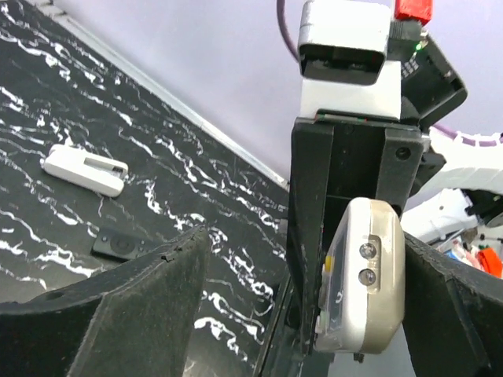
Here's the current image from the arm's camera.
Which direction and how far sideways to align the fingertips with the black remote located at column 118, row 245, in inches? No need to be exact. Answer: For the black remote located at column 118, row 245: 10 in to the left.
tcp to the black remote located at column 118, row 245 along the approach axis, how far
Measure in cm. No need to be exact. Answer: 16 cm forward.
